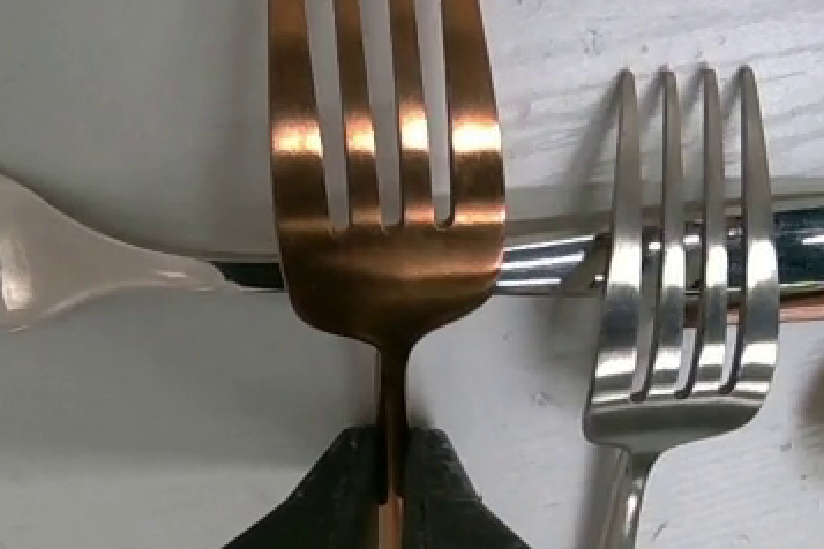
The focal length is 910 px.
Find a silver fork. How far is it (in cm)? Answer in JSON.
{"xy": [661, 397], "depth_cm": 13.4}
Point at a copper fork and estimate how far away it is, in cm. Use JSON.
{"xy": [375, 282], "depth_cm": 11.5}
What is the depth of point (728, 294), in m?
0.127
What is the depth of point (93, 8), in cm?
10.3
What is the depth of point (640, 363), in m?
0.131
